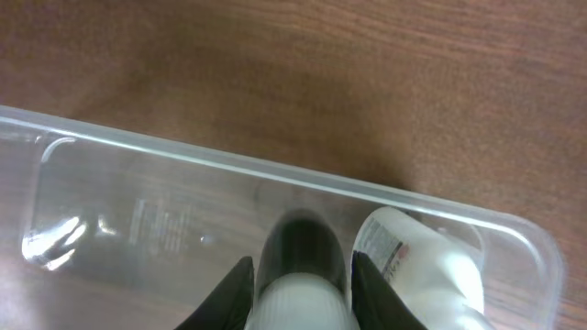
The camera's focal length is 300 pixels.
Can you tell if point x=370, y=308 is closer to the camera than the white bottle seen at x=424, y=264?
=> yes
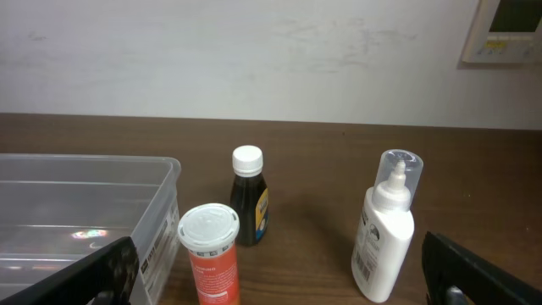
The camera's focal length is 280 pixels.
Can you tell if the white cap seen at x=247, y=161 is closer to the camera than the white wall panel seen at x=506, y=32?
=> yes
